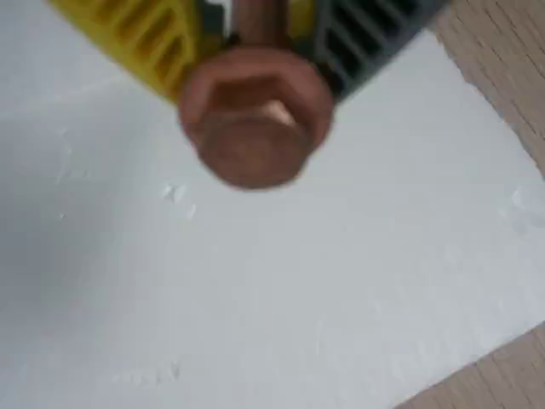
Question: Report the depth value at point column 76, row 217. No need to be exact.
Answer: approximately 0.25 m

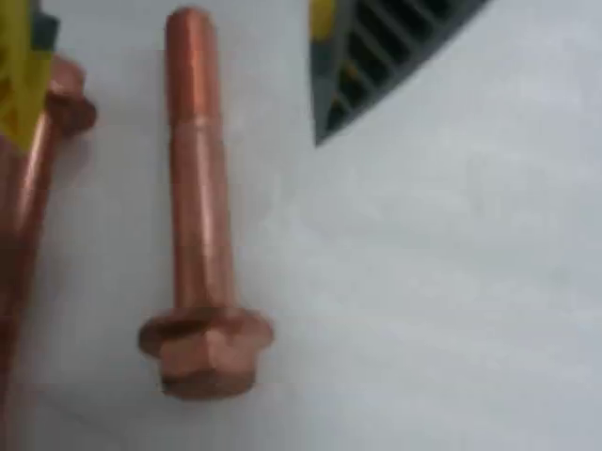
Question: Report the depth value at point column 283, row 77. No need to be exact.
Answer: approximately 0.17 m

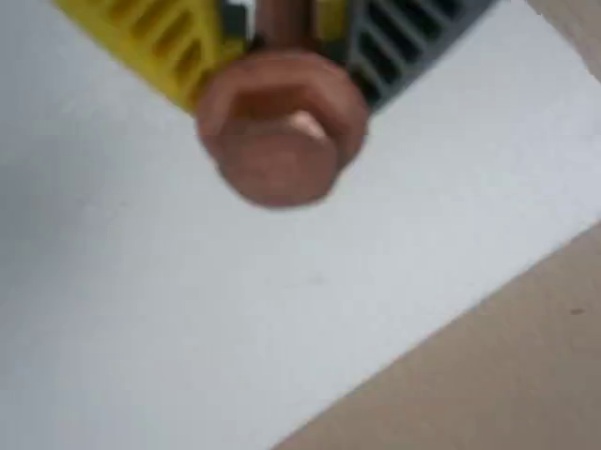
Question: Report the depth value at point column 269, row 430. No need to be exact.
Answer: approximately 0.28 m

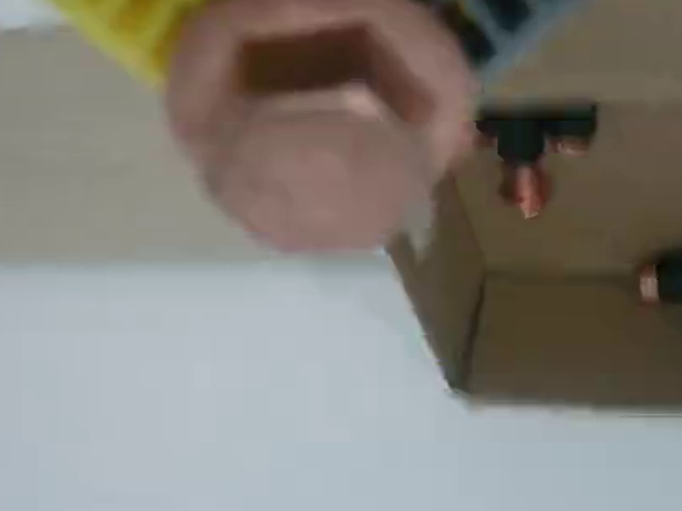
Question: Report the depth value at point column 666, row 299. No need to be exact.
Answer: approximately 0.36 m

